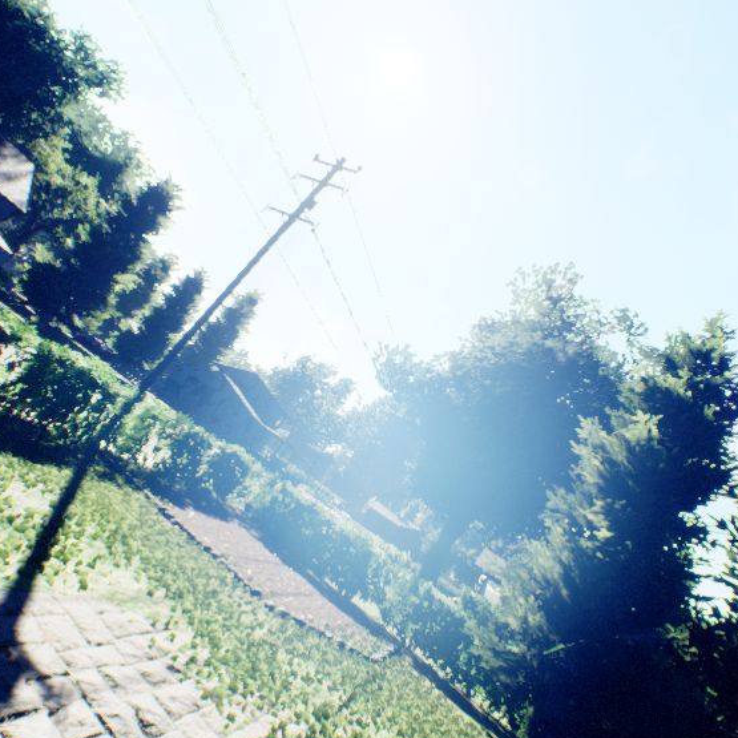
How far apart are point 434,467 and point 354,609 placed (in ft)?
54.4

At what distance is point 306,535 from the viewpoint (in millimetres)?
14234

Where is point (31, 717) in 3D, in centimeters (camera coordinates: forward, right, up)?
(317, -244, -252)

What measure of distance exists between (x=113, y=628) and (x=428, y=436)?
78.4 feet

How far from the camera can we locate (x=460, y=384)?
27.0 meters

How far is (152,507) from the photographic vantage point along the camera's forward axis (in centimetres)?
957

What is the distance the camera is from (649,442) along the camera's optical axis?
33.0 ft

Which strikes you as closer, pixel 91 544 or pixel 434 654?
pixel 91 544

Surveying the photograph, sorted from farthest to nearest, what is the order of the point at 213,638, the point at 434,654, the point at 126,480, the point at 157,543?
the point at 434,654, the point at 126,480, the point at 157,543, the point at 213,638

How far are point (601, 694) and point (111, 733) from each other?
8960 millimetres

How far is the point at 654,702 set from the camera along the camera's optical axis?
7.99m

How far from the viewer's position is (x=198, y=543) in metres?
9.22

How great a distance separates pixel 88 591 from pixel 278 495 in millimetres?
11170

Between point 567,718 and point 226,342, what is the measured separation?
3093 inches

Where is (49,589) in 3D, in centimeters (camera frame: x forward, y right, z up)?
(470, -341, -237)

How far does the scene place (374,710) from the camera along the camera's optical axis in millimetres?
6833

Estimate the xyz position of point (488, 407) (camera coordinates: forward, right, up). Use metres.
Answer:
(26.16, 7.51, -2.40)

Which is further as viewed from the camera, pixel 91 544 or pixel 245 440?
pixel 245 440

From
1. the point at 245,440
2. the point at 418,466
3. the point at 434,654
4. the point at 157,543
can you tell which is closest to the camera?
the point at 157,543

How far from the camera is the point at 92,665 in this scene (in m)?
4.02

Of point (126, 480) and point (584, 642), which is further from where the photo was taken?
point (126, 480)

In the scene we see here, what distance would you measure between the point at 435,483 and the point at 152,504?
2201 cm

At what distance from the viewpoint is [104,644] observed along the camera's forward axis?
173 inches
